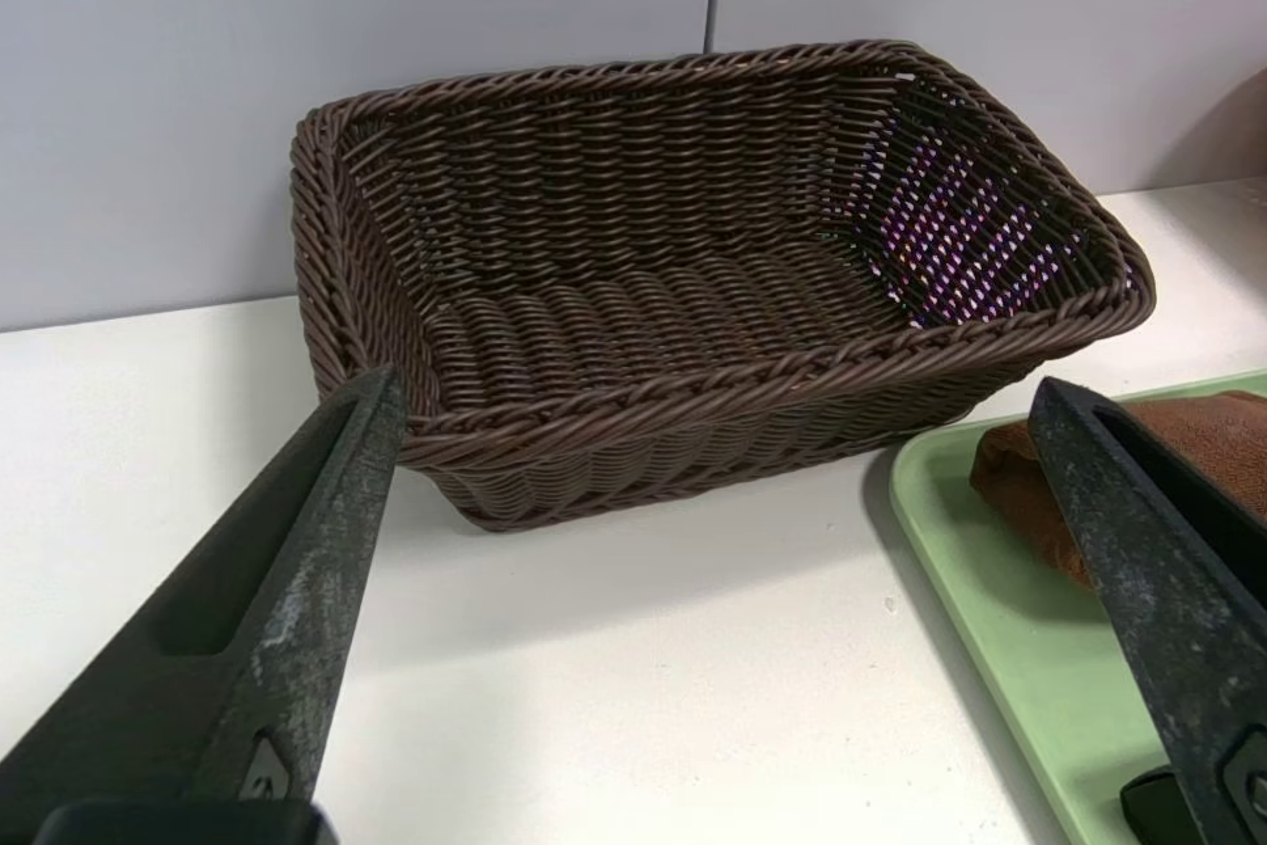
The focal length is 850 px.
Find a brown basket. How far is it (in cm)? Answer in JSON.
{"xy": [699, 266], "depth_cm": 43.2}
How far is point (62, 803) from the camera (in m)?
0.061
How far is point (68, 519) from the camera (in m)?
0.332
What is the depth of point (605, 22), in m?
0.362
